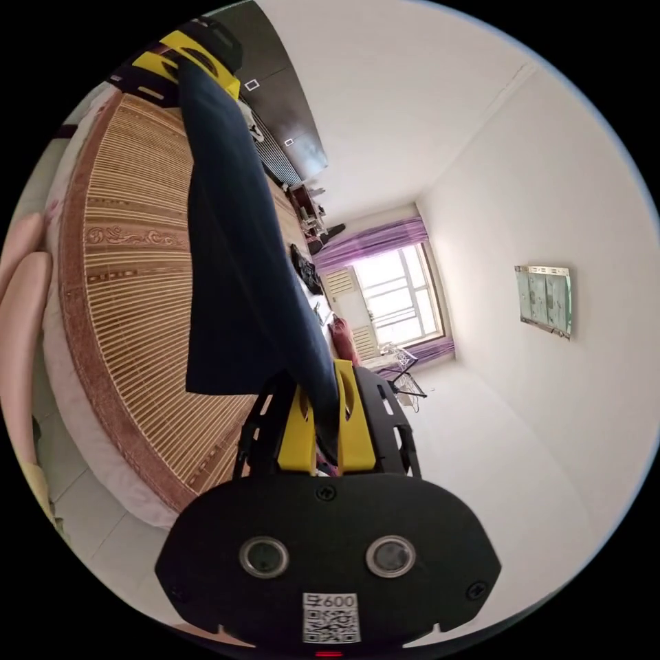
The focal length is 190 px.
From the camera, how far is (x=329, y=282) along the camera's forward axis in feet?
14.31

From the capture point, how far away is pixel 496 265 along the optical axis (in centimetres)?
205.2

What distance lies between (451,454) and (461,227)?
11.923 feet

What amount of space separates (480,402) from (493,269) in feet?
7.46

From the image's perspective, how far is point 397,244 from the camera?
3.89 meters

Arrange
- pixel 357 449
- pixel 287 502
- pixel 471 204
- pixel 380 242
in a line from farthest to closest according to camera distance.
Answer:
pixel 380 242 → pixel 471 204 → pixel 357 449 → pixel 287 502

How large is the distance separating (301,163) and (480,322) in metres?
3.69

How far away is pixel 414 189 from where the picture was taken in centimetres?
293.5

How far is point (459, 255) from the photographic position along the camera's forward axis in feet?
9.58

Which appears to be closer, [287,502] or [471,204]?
[287,502]

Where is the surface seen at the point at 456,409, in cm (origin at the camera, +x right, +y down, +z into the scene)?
(228.6, 129.7, 295.4)

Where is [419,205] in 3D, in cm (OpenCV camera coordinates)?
(202.1, -297.5, 351.8)

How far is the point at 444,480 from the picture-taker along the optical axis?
1.93m

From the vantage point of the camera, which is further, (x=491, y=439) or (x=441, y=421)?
(x=441, y=421)

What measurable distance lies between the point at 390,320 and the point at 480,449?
10.983 feet

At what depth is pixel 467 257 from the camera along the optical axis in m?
2.70

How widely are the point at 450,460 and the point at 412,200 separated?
16.388 feet

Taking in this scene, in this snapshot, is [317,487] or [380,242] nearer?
[317,487]

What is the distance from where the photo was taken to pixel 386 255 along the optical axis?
13.800ft

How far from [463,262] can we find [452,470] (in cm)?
341.4

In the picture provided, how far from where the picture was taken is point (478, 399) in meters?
2.88

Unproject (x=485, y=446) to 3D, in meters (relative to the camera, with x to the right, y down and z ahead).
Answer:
(2.279, 1.590, 2.023)

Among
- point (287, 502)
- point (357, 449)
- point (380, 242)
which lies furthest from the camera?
point (380, 242)
